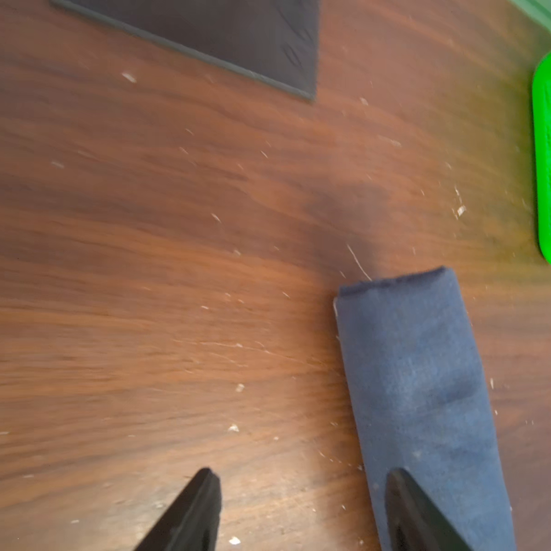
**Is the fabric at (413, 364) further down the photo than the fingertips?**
no

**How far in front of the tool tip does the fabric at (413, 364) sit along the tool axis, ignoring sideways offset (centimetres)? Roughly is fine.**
7

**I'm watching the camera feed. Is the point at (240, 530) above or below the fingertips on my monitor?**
below

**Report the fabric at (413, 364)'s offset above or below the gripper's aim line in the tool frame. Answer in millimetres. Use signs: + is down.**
21

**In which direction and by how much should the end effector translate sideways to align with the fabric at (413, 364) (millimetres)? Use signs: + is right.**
62

